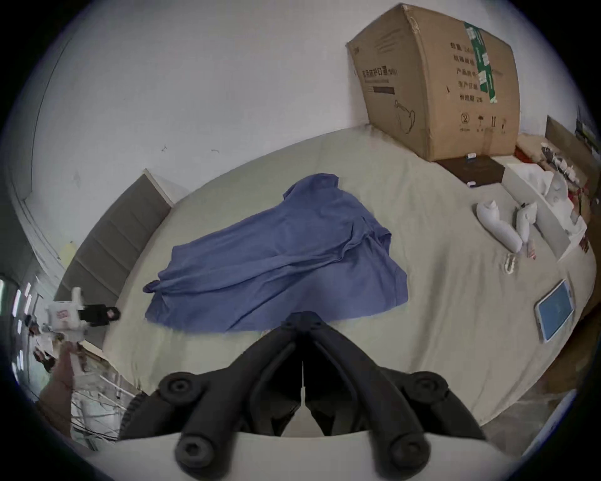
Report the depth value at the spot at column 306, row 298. 0.273 metres
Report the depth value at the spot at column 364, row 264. 0.279 metres
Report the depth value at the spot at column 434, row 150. 0.382 metres
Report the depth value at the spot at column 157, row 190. 1.014 metres
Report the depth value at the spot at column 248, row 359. 0.063 metres
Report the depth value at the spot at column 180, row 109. 0.691 metres
